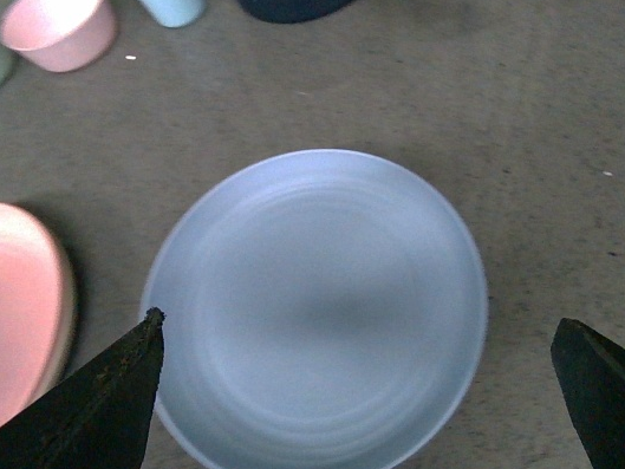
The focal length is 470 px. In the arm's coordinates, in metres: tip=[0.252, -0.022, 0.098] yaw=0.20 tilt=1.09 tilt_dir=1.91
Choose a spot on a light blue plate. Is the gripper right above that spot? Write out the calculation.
Light blue plate: at (314, 316)
Spot straight below the gripper: (414, 439)
Offset right in the image ≈ -0.058 m
Offset up in the image ≈ 0.077 m
Image right, in the arm's axes = (cos(yaw), sin(yaw)) = (cos(0.20), sin(0.20)) = (0.980, 0.199)
Image up, in the arm's axes = (-sin(yaw), cos(yaw)) = (-0.199, 0.980)
Move = offset right * image right + offset up * image up = -0.058 * (0.980, 0.199) + 0.077 * (-0.199, 0.980) = (-0.072, 0.064) m
New position = tip + move = (0.252, -0.022) + (-0.072, 0.064) = (0.180, 0.042) m
Length of the move = sqrt((-0.072)^2 + 0.064^2) = 0.096 m
Lined up (within 0.02 m)? 0.096 >= 0.02, so no
